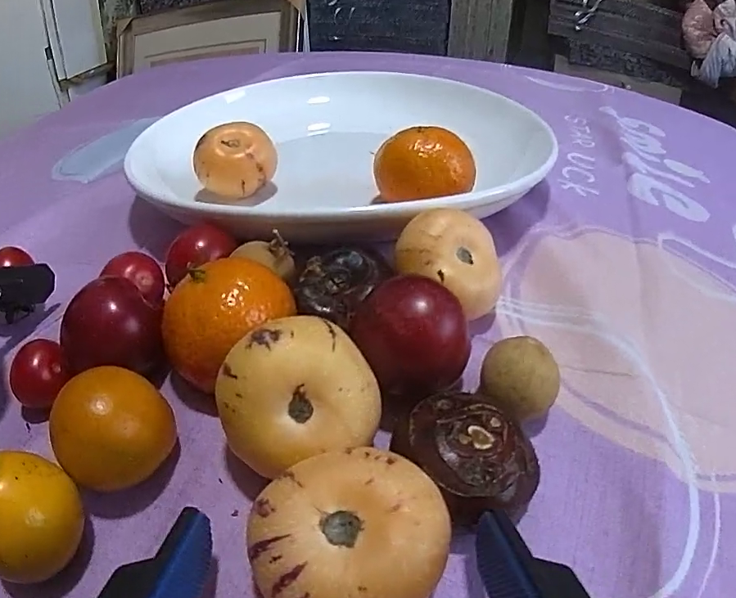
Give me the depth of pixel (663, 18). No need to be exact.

roughly 98 cm

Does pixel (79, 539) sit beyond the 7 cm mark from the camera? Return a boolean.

true

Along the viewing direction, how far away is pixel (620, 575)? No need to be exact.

roughly 11 cm

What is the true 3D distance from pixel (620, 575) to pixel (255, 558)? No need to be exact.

roughly 10 cm

